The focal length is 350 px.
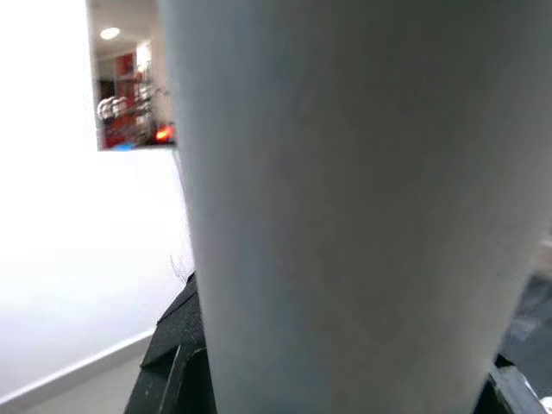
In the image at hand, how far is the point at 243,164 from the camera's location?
4.7 centimetres

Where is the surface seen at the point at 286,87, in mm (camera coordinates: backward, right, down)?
(-42, 1, -14)

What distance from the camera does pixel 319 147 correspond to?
0.141 feet

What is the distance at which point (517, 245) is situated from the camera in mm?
51

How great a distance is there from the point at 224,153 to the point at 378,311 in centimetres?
3.2

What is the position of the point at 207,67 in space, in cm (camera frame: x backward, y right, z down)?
(-4.5, -0.9, -1.8)

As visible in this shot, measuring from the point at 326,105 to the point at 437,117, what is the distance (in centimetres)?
1.3

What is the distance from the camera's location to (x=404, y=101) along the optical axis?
0.040 m

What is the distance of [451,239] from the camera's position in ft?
0.154

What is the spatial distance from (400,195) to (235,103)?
0.079ft

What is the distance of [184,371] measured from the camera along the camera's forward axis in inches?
2.51

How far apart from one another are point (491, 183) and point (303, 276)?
1.10 inches

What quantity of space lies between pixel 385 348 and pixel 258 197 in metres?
0.031

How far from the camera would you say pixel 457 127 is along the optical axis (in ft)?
0.136

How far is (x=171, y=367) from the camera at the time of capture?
6.5 cm

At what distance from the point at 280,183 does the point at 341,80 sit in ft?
0.048

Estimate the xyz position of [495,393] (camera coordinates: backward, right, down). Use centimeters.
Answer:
(-6.2, 3.9, 3.4)

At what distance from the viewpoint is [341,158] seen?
0.043m
